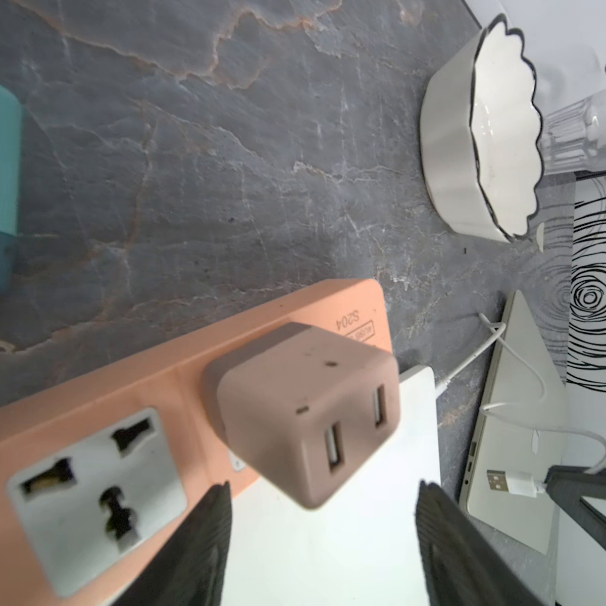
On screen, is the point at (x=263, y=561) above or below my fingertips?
below
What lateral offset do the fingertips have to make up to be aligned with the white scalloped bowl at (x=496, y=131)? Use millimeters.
right: 153 millimetres
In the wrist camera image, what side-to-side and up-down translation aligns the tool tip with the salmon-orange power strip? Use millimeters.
left: 48 millimetres, then up: 27 millimetres
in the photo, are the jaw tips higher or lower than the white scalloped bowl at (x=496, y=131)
lower
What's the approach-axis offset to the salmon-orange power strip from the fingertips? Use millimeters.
16 millimetres
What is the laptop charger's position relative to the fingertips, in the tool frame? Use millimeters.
left: 3 millimetres, then up: 35 millimetres, then back: 2 millimetres
